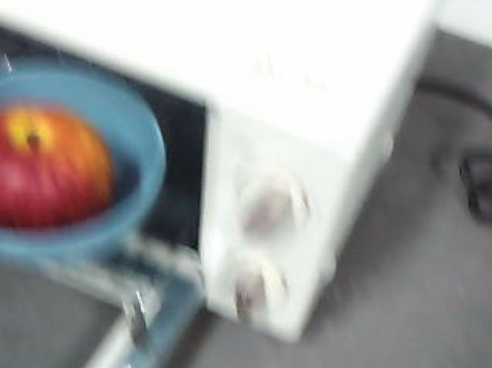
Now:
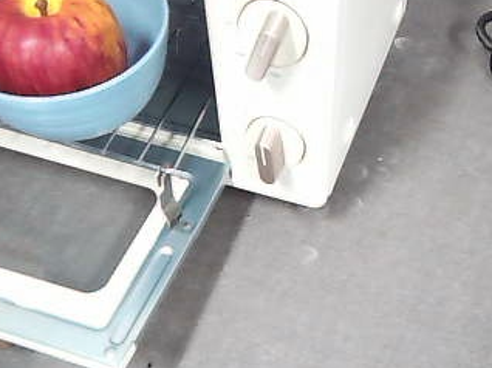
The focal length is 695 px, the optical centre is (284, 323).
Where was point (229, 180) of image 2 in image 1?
[204, 305]
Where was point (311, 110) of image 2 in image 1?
[298, 264]
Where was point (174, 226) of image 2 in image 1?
[137, 347]
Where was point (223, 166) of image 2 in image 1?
[199, 291]
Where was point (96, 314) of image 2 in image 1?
out of view
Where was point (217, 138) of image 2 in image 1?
[195, 260]
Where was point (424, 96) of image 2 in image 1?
[402, 223]
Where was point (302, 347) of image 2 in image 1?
out of view
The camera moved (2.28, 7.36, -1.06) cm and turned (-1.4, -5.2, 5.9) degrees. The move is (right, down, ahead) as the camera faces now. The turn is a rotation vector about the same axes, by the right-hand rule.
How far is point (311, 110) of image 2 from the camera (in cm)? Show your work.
Same point in image 1: (298, 264)
Lens distortion: small
With the camera's turn undone = (298, 264) rotated by (1.4, 5.2, -5.9) degrees = (354, 242)
Shift in y = 242 - 110 = 132 px
Pixels from centre = 242 - 323 = -81 px
Depth = (focal length · move down - pixels from centre · move ahead) / shift = (695 · 7.36 - (-81) · (-1.06)) / 132 = (5115.2 - 85.86) / 132 = 5029.34 / 132 = 38.1 cm
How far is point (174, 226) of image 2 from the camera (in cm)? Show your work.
Same point in image 1: (137, 347)
Lens distortion: small
With the camera's turn undone = (137, 347) rotated by (1.4, 5.2, -5.9) degrees = (204, 341)
Shift in y = 341 - 226 = 115 px
Pixels from centre = 341 - 323 = 18 px
Depth = (focal length · move down - pixels from centre · move ahead) / shift = (695 · 7.36 - 18 · (-1.06)) / 115 = (5115.2 - (-19.08)) / 115 = 5134.28 / 115 = 44.6 cm
